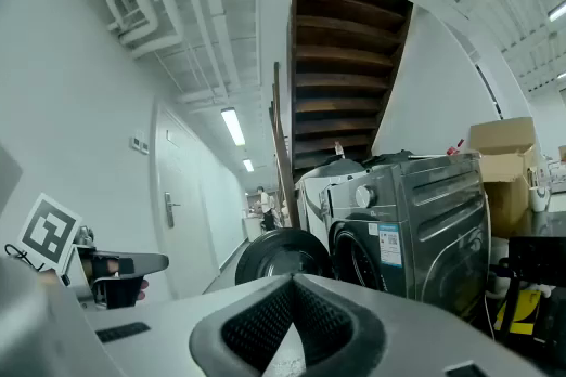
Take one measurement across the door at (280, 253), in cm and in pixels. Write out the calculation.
Real size ≈ 43.9 cm
Edge pixels: (239, 258), (325, 249)
Size in the image = √((325 − 239)² + (258 − 249)²) = 86 px
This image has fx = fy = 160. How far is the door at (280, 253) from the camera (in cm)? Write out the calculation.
Distance from the camera = focal length × real size ÷ size in the image = 160 × 43.9 ÷ 86 = 81.7 cm
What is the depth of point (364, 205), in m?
0.450
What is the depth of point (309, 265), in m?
0.829
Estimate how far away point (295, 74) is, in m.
1.434
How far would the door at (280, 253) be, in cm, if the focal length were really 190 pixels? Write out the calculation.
Distance from the camera = focal length × real size ÷ size in the image = 190 × 43.9 ÷ 86 = 97.0 cm
